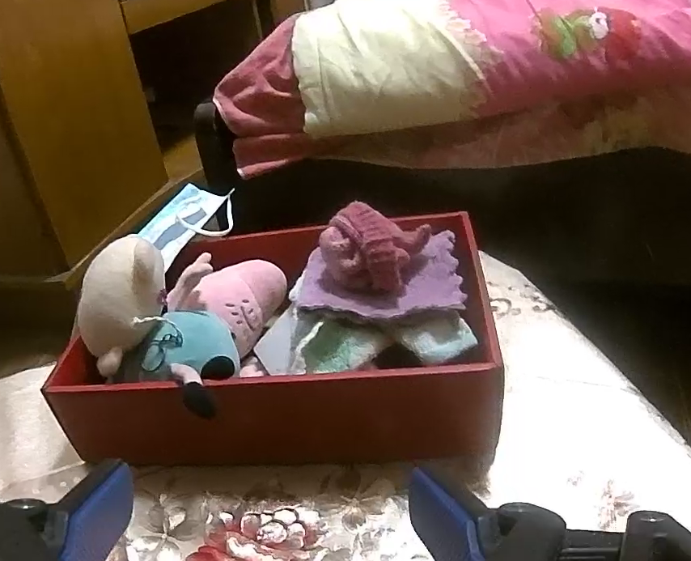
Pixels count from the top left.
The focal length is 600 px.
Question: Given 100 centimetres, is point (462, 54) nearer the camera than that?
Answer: yes

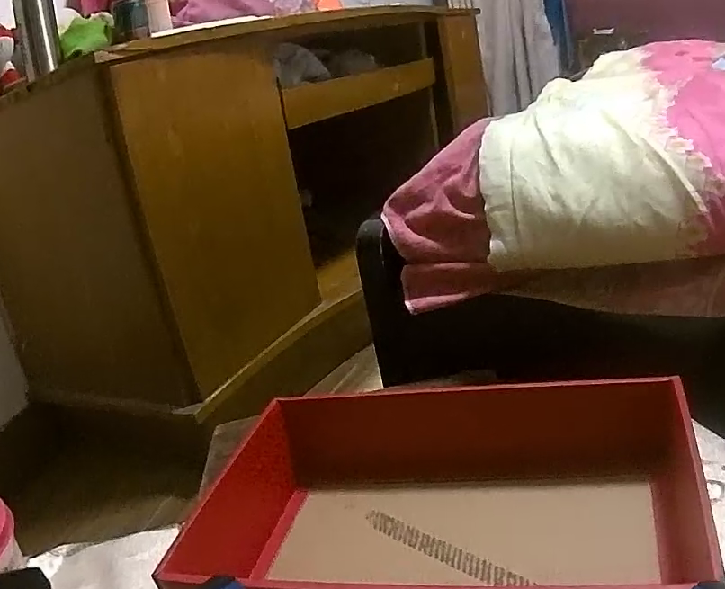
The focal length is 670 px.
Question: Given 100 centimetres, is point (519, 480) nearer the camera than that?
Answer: yes

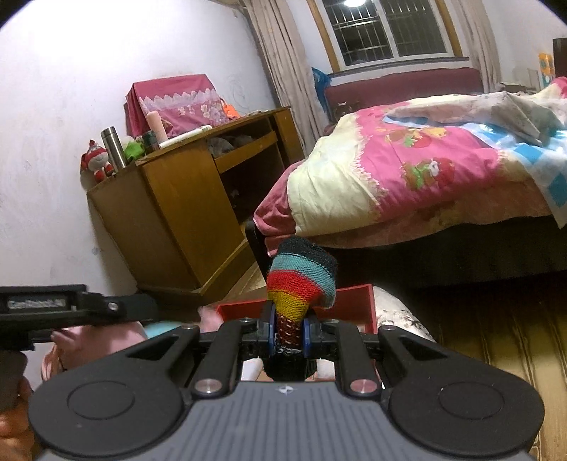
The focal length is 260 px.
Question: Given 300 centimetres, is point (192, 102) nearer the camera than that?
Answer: yes

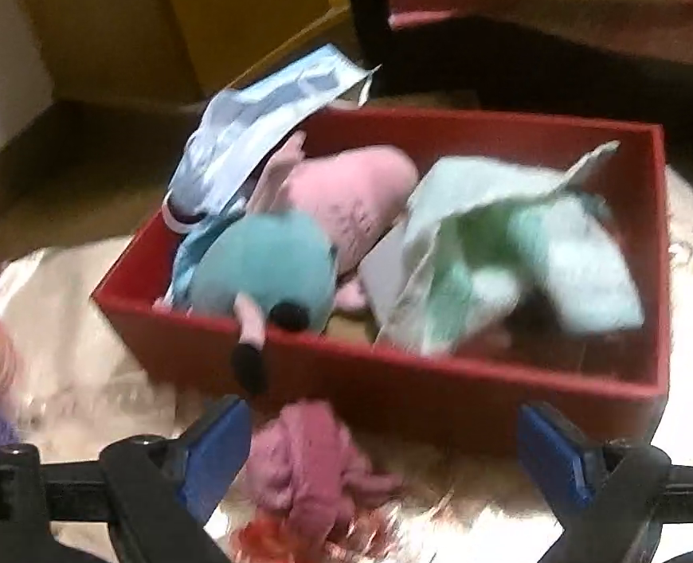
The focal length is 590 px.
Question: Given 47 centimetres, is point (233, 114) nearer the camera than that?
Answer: yes

